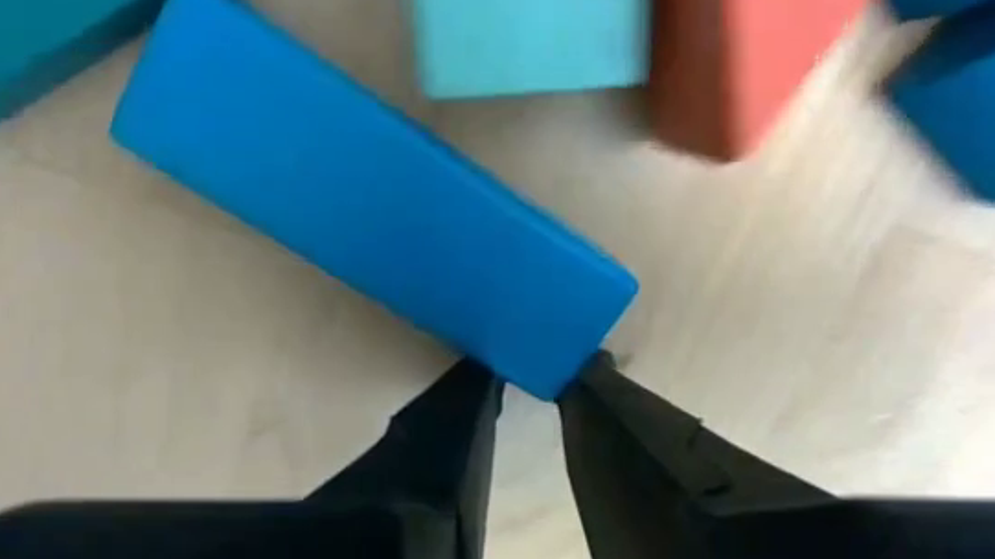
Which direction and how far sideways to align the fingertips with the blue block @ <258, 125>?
4 centimeters to the left
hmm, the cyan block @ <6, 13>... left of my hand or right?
left
